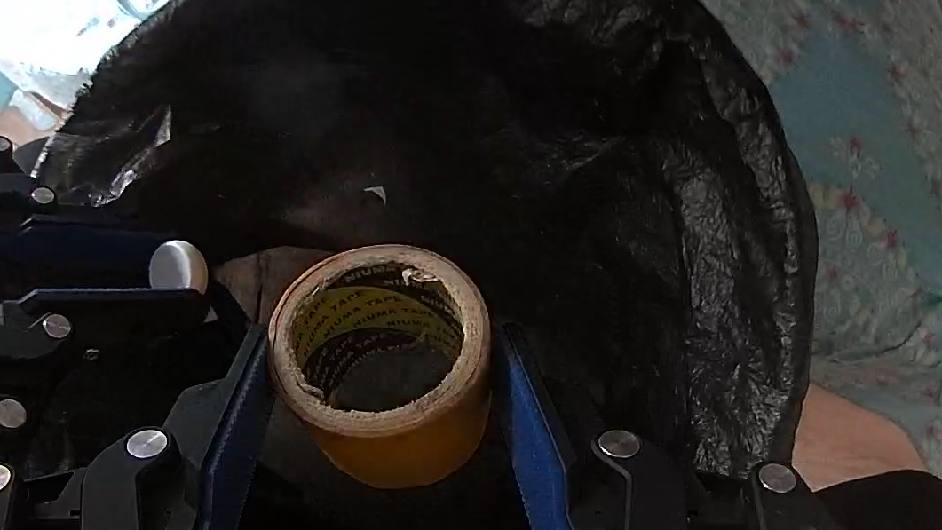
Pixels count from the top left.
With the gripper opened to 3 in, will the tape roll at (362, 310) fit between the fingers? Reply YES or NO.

YES.

